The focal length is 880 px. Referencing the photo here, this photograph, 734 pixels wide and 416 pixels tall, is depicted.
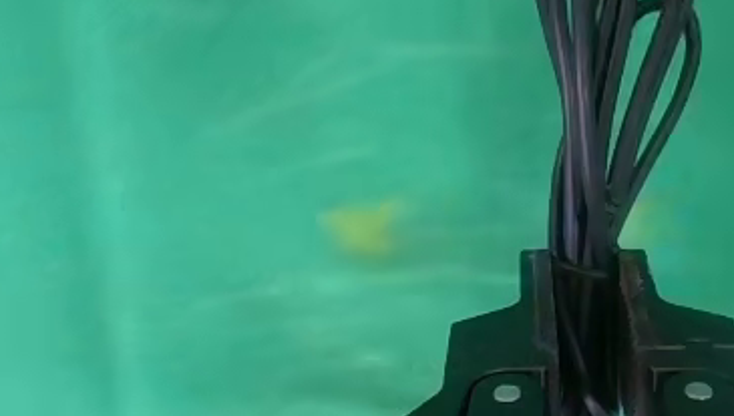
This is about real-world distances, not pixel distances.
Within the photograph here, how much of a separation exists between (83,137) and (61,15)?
0.028 meters

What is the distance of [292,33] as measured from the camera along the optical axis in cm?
21.3

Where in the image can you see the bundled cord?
(602,83)

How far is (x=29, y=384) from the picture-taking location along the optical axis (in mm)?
213

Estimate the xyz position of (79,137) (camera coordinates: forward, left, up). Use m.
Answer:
(0.214, 0.063, 0.015)

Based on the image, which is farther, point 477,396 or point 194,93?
point 194,93

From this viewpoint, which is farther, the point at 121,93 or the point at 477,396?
the point at 121,93

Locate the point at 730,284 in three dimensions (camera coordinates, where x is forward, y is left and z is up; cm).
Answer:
(20.7, -9.1, -1.9)

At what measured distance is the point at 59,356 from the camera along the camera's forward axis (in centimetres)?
21.3

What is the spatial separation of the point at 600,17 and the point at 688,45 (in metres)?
0.074

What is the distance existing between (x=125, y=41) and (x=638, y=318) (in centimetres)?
13.9

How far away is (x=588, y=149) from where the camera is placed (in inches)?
5.64

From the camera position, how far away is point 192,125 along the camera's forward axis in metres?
0.213

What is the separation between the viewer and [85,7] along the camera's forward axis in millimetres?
215

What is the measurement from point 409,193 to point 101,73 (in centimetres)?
7.4

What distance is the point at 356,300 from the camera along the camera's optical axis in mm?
210

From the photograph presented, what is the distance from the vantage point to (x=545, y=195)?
209 mm
